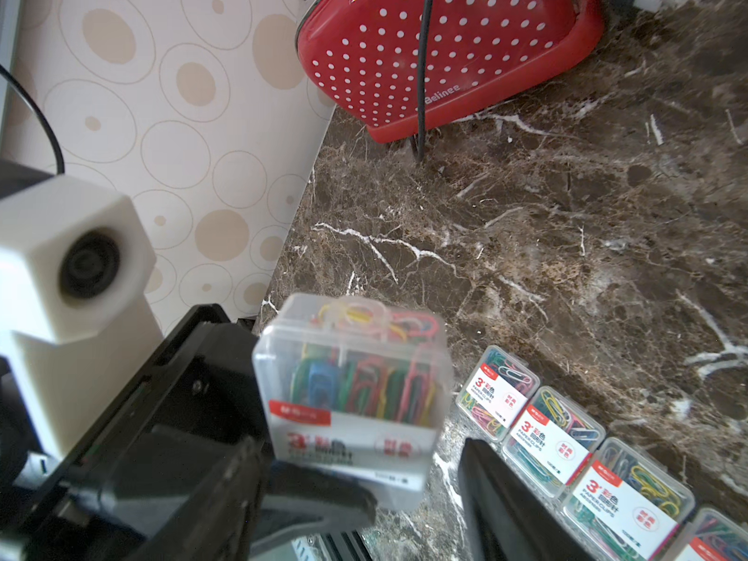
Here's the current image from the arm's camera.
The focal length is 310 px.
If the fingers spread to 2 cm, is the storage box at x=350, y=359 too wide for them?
Yes.
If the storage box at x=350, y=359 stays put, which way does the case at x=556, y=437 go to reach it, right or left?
Left.
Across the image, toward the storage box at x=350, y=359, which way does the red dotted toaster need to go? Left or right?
Left.
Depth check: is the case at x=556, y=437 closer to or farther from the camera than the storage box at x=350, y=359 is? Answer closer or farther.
Farther.
